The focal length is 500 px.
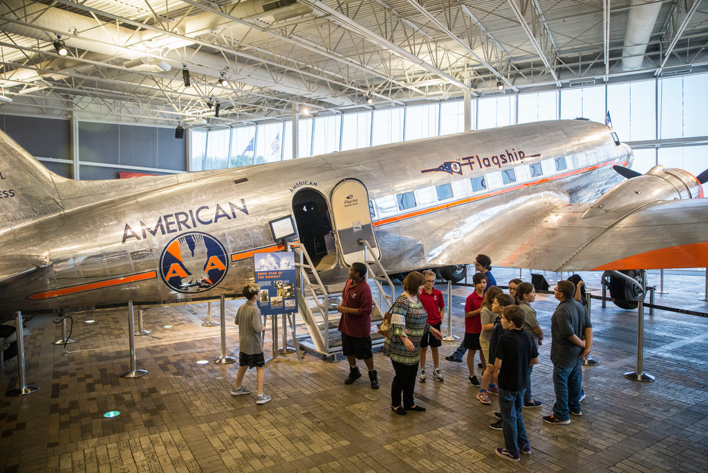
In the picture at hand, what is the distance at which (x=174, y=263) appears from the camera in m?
8.86

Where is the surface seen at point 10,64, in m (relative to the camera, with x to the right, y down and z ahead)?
(-16.42, -8.20, 24.02)

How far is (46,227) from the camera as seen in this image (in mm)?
8289

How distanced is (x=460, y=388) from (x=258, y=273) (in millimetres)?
3994

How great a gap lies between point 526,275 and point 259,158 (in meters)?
27.1

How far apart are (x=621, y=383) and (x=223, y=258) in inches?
279

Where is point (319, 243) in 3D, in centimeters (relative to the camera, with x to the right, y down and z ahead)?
(-88, 17, 1266)

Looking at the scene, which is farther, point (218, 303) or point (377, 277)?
point (218, 303)

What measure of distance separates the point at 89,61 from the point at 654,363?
2476cm

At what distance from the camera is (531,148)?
544 inches

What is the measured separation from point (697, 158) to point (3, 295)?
28.9 metres

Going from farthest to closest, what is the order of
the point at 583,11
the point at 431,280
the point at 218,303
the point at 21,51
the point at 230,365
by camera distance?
1. the point at 21,51
2. the point at 583,11
3. the point at 218,303
4. the point at 230,365
5. the point at 431,280

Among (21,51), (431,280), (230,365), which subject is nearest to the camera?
(431,280)

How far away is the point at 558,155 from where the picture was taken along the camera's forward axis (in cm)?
1424

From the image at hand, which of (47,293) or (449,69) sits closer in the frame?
(47,293)

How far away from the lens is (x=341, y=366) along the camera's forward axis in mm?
9258

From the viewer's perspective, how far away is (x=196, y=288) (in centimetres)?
909

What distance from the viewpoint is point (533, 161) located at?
45.0ft

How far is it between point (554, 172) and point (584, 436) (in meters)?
9.39

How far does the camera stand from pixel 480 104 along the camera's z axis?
1207 inches

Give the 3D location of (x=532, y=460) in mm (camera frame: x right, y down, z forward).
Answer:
(1991, 2497, 5613)

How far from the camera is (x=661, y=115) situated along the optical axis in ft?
84.5

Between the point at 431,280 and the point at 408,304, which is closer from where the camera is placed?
the point at 408,304
